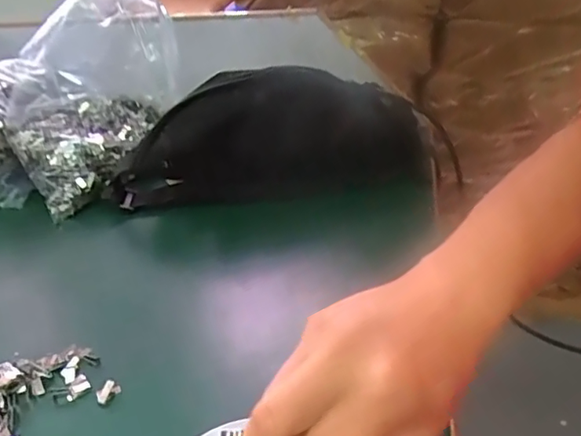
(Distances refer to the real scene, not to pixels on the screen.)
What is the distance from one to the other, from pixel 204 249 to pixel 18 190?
200 mm

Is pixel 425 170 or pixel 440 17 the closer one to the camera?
pixel 425 170

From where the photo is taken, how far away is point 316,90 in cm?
49.9

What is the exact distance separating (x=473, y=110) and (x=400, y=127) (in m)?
0.786

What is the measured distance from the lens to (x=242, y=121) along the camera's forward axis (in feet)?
1.549

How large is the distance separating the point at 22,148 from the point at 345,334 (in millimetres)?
438

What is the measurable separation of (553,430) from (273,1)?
958 millimetres

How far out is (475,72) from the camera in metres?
1.237

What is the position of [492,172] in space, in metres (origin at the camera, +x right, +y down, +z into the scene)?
(0.505, -0.115, 1.342)

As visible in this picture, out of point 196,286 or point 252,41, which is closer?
point 196,286

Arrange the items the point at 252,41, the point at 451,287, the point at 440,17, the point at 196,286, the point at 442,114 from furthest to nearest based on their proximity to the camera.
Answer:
the point at 442,114
the point at 440,17
the point at 252,41
the point at 196,286
the point at 451,287

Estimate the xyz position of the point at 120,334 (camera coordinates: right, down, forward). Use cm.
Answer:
(-17.6, 12.1, 55.7)

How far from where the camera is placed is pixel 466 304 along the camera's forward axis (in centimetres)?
27.7

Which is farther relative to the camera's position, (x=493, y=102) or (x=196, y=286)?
(x=493, y=102)

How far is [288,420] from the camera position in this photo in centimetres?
22.8

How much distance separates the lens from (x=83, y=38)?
54.6 cm

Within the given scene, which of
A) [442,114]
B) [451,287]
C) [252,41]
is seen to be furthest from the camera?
[442,114]

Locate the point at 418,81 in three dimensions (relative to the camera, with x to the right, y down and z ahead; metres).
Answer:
(0.303, -0.324, 1.278)

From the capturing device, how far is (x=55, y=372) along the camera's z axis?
1.154ft

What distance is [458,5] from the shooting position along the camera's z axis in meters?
1.169

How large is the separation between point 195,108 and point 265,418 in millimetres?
312

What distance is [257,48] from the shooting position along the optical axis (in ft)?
2.963

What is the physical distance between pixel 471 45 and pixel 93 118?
36.59 inches
